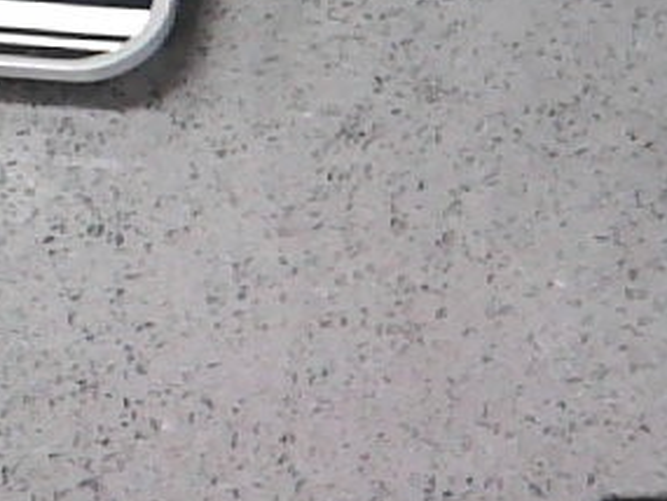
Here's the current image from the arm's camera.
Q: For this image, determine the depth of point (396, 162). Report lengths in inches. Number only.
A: 10.7
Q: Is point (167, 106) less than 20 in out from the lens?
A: yes
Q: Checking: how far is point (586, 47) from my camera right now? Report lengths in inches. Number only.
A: 11.3
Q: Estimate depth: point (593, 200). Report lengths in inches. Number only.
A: 10.5
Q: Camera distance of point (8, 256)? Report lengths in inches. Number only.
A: 10.4
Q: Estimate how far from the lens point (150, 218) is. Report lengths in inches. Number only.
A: 10.5
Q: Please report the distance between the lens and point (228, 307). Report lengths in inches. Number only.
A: 10.1
